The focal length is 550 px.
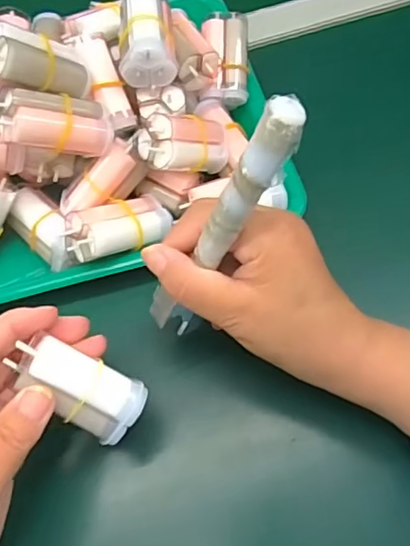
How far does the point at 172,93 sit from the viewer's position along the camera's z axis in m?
0.38

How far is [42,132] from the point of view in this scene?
1.067 feet

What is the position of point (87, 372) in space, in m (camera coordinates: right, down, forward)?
(-0.059, 0.050, 0.282)

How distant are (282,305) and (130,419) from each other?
9.7cm

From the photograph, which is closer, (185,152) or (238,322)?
(238,322)

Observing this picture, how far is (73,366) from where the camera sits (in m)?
0.28

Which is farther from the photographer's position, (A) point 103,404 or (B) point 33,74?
(B) point 33,74

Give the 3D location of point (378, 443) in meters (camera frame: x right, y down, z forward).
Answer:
(0.105, 0.103, 0.339)

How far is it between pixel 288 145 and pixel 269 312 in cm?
9.0

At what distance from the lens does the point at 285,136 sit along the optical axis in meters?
0.22

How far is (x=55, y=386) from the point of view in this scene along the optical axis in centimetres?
27.5

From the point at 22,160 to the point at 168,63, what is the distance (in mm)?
114

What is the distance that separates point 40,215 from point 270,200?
158 millimetres

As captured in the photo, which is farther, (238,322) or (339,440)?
(339,440)

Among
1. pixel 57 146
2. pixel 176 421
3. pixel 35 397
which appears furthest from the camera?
pixel 176 421

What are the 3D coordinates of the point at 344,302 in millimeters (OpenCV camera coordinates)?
(75, 16, 298)

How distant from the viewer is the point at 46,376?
0.28 m

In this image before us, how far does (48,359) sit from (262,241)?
0.12 metres

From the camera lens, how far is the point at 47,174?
0.37m

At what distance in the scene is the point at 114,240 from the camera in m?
0.35

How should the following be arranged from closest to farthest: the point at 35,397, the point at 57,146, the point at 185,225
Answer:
the point at 35,397 → the point at 185,225 → the point at 57,146

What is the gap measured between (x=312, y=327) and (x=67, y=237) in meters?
0.17

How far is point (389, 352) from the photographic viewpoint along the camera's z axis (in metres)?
0.29
